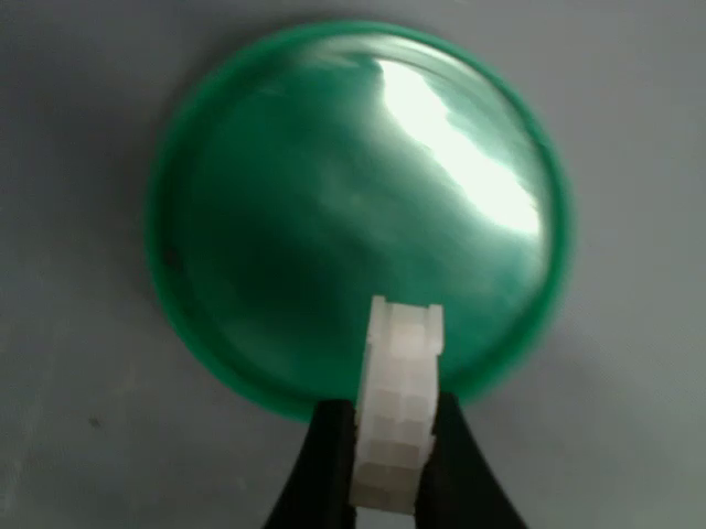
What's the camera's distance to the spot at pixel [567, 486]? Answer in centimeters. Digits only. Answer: 18.0
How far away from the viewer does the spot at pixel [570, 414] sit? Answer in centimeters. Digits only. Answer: 17.1
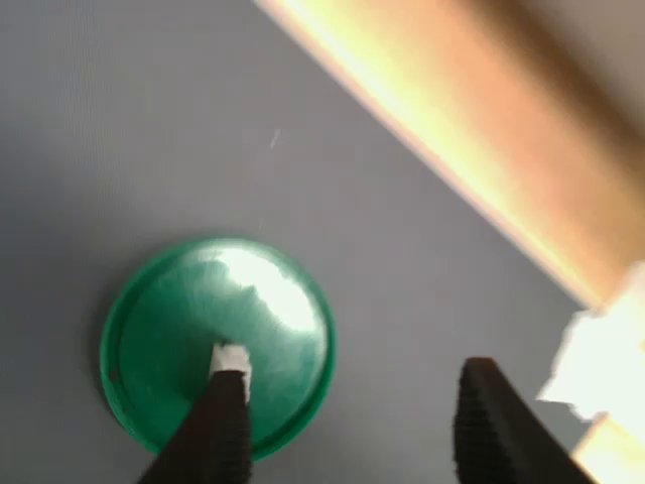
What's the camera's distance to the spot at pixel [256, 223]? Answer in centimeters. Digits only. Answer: 24.3
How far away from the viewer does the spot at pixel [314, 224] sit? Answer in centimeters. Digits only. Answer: 24.9
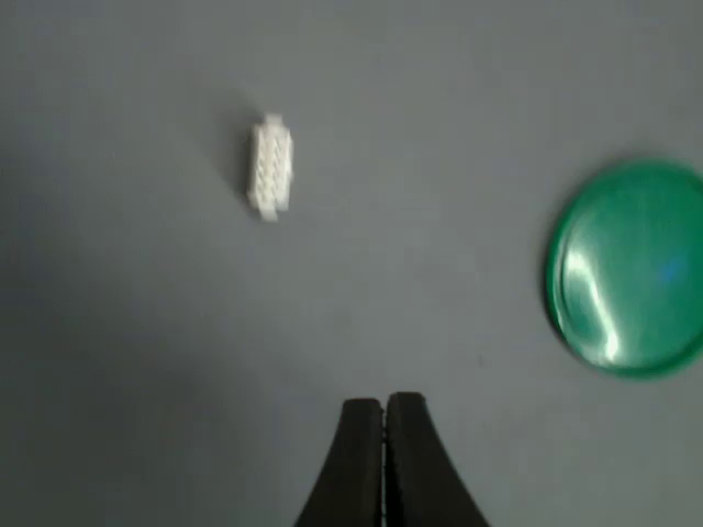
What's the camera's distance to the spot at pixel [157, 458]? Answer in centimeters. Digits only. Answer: 25.1
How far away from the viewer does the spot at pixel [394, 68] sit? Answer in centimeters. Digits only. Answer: 24.6
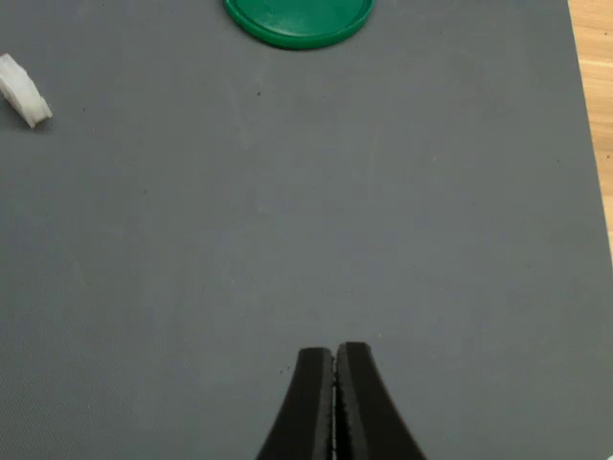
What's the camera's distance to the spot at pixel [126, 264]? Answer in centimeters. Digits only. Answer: 25.5
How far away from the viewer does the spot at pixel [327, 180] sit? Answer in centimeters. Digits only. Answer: 28.6
